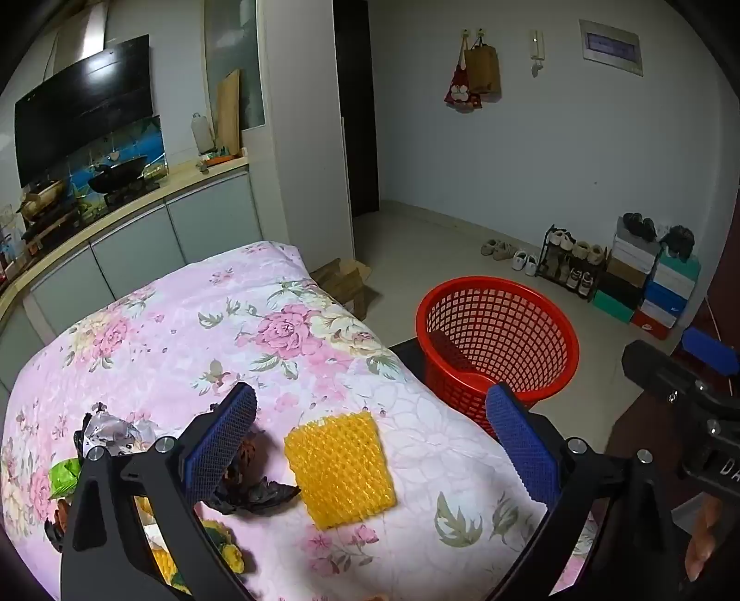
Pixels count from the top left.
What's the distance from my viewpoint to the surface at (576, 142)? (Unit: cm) ~112.0 cm
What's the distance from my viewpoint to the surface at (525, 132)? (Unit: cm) ~132.7 cm
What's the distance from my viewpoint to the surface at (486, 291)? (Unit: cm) ~38.9 cm
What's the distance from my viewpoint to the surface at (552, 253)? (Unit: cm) ~144.1 cm
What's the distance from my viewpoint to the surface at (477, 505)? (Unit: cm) ~14.9 cm
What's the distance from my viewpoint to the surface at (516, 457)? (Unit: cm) ~7.6 cm
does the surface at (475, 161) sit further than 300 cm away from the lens nope
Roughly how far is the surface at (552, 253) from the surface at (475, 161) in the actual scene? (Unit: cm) ~82.2 cm
